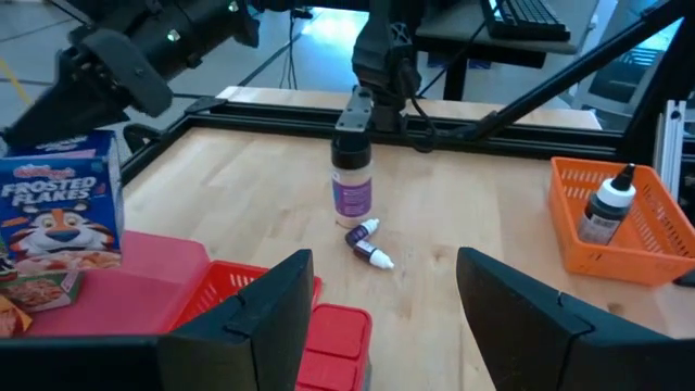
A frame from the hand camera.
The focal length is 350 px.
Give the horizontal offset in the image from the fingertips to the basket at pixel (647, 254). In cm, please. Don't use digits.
Twenty-seven centimetres to the right.
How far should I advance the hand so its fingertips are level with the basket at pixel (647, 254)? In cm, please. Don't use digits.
Nineteen centimetres.
